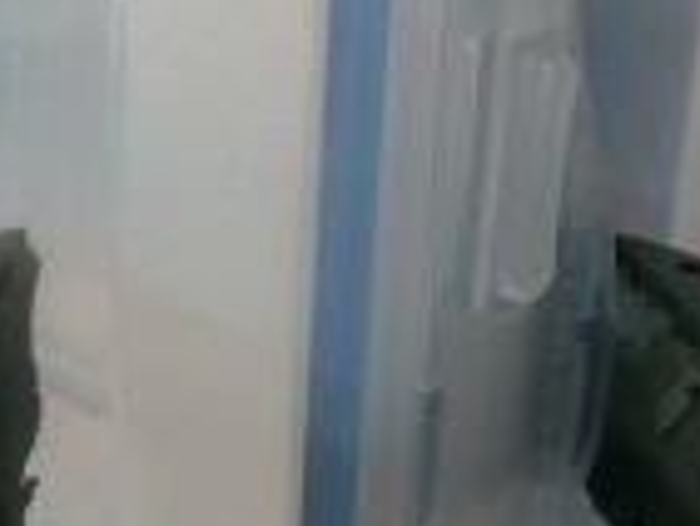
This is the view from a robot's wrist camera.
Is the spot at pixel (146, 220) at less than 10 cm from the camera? Yep
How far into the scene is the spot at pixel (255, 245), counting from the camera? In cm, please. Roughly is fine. 8 cm from the camera.
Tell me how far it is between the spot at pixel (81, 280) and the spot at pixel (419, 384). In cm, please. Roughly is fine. I get 3 cm.
